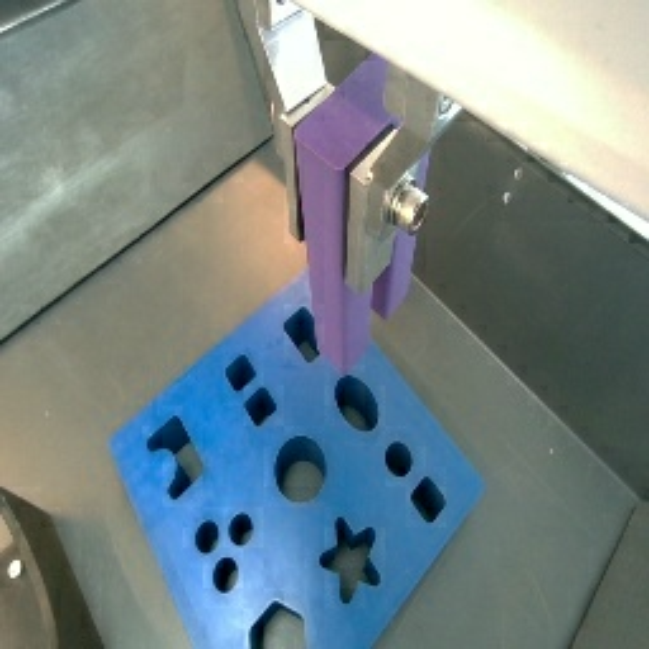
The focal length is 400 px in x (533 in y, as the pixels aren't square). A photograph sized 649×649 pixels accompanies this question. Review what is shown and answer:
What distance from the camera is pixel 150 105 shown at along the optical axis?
1.587ft

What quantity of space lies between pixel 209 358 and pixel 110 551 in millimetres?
155

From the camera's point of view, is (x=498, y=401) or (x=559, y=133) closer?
(x=559, y=133)

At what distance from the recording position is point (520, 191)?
33.3 centimetres

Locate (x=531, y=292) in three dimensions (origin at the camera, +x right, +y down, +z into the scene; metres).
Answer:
(0.199, -0.022, 0.367)

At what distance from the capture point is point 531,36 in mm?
59

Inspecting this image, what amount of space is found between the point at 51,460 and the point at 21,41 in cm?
31.2

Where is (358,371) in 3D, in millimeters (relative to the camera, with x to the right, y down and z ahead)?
(39, 33, 370)

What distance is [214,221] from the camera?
1.690 ft

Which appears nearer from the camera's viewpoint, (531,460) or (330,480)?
(330,480)

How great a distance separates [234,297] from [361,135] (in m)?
0.365

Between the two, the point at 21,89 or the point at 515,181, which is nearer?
the point at 515,181

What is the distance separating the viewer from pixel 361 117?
122 mm

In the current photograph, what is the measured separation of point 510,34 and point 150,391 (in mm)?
421

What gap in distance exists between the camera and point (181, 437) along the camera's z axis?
37.8 cm

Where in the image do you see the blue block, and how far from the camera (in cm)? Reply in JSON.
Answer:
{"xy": [267, 482], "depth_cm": 32.8}

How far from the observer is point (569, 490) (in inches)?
14.71

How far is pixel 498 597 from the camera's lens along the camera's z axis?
0.337 meters
